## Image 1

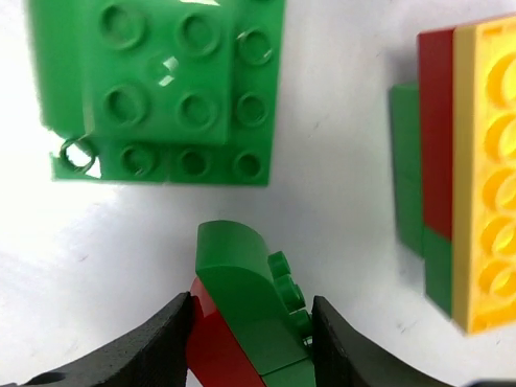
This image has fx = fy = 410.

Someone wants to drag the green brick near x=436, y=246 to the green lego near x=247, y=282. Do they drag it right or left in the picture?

left

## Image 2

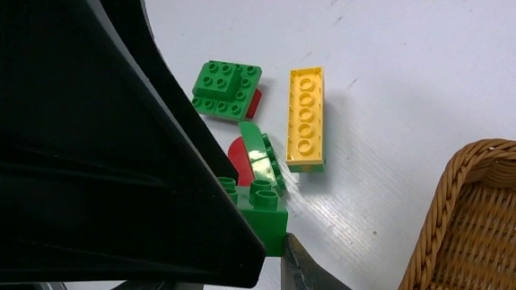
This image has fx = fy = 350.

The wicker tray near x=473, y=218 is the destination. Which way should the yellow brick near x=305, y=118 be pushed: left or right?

right

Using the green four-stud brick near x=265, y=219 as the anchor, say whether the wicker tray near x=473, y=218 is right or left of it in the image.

right

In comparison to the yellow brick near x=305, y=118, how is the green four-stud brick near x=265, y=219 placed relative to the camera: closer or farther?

closer

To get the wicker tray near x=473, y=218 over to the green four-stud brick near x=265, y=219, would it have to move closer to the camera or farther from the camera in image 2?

closer

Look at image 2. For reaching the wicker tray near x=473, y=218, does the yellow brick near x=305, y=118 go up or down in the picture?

down

